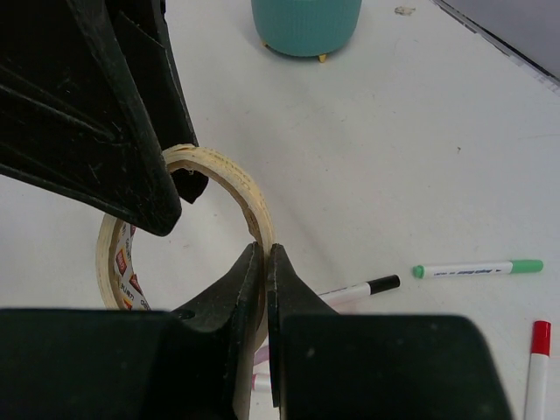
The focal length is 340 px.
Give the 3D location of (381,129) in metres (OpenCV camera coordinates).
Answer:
(0.123, -0.104, 0.418)

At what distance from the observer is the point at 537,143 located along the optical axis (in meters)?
0.40

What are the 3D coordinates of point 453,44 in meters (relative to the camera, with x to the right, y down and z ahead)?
(0.249, -0.246, 0.486)

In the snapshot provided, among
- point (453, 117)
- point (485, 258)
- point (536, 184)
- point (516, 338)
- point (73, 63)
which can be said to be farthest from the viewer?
point (453, 117)

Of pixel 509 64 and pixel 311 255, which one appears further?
pixel 509 64

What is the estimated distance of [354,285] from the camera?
12.96 inches

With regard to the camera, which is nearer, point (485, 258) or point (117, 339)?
point (117, 339)

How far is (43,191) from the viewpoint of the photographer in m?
0.39

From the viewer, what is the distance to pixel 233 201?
1.242 feet

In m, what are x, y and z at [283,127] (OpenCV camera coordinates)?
(0.003, -0.109, 0.424)

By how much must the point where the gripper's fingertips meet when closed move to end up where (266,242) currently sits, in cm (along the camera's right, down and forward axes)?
(0.1, -0.6, -1.1)

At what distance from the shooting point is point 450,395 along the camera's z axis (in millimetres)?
29

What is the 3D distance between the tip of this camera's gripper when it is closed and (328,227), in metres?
0.22

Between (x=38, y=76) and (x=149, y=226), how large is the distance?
5.3cm

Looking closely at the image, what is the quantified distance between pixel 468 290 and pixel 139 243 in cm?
33.2

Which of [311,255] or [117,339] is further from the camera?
[311,255]

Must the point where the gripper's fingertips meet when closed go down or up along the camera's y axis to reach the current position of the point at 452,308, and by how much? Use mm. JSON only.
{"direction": "down", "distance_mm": 71}

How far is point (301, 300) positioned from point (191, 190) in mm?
91

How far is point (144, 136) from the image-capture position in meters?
0.10

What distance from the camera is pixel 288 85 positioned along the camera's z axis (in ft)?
1.50

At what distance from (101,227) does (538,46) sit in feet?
1.99

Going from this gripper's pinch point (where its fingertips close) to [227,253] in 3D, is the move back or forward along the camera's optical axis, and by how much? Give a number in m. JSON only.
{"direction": "forward", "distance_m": 0.201}

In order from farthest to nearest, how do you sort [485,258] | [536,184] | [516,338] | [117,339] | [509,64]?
[509,64], [536,184], [485,258], [516,338], [117,339]

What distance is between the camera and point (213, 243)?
356 millimetres

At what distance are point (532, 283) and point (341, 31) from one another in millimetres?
363

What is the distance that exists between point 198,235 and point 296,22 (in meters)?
0.28

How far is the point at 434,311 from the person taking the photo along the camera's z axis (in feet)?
1.04
